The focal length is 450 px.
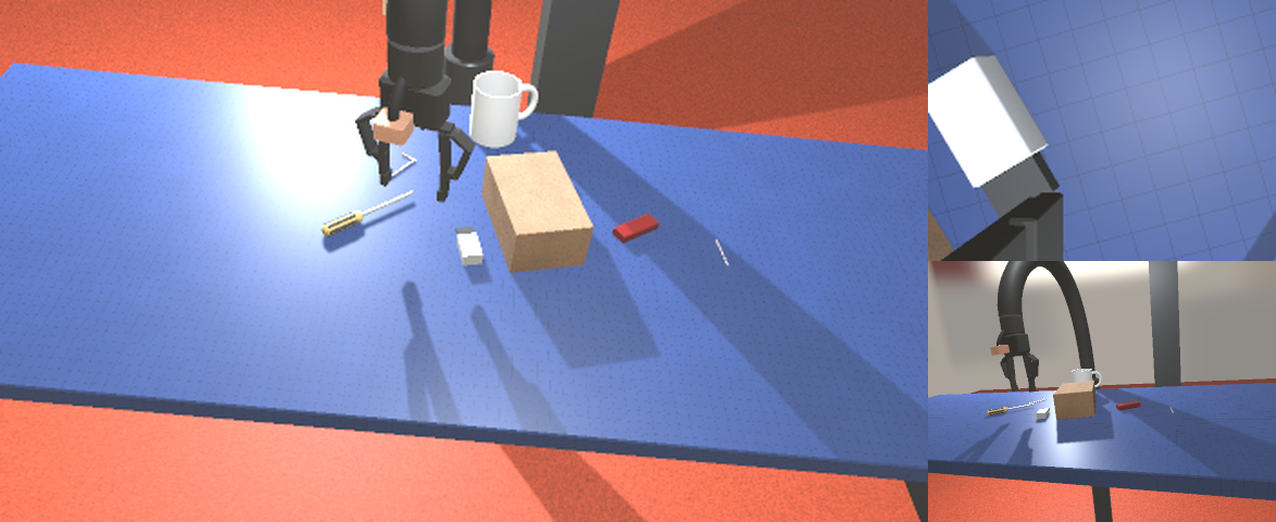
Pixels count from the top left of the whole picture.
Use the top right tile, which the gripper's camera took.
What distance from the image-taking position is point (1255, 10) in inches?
6.39

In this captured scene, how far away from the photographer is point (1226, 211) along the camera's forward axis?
0.594 feet

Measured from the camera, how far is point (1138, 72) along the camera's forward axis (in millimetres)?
180

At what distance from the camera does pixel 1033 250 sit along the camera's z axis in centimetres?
11.1
